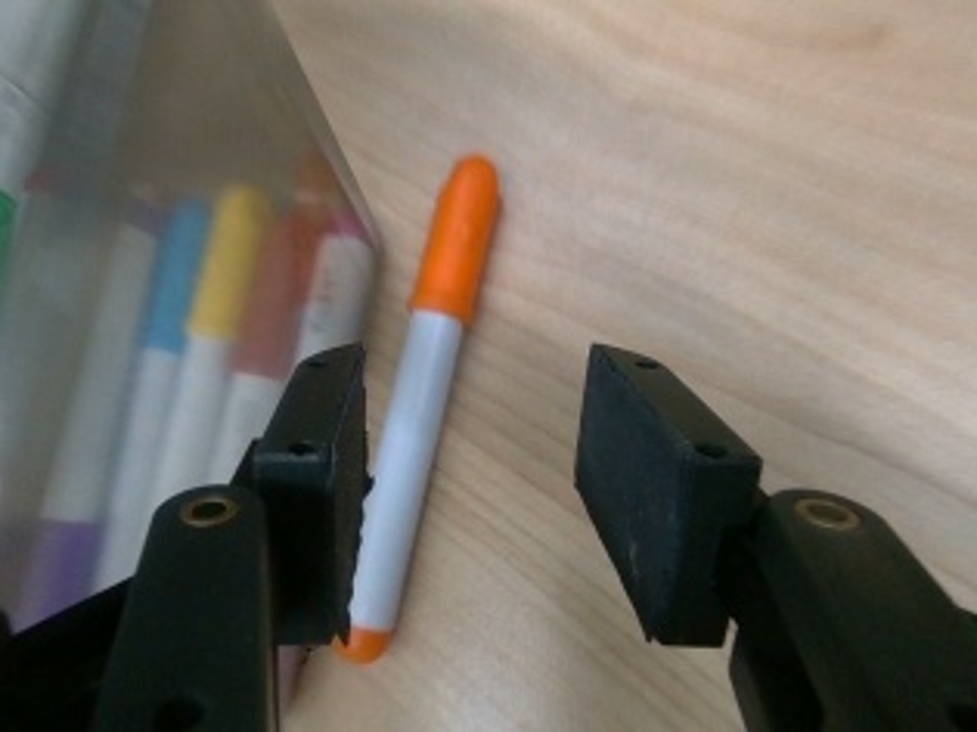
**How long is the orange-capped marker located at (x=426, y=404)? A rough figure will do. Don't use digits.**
one hundred thirty-four millimetres

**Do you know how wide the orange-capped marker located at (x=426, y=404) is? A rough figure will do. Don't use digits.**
fourteen millimetres

